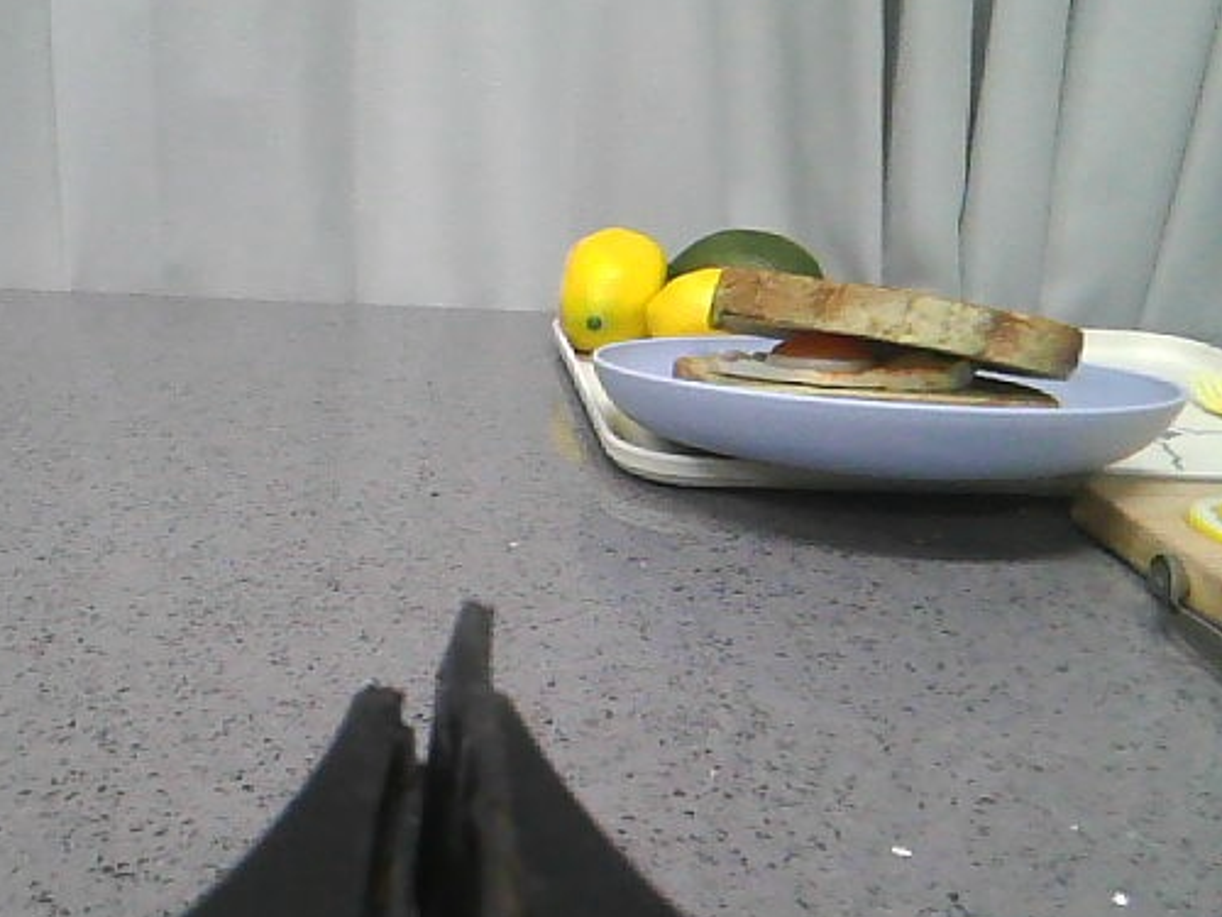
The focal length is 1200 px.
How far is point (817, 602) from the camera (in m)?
0.383
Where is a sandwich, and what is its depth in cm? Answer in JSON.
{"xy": [851, 338], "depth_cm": 47.4}
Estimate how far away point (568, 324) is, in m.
0.654
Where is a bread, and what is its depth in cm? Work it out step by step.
Position in the image: (753, 301)
Edges: (717, 294), (1080, 349)
Apparent size = √((1080 - 717)² + (349 - 294)²) = 367 px
True size ≈ 13.6 cm
Distance = focal length · true size / apparent size = 1200 · 13.6 / 367 = 44.5 cm
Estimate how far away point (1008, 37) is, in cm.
73.8
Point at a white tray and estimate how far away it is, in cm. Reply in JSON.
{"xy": [1189, 453], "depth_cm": 53.9}
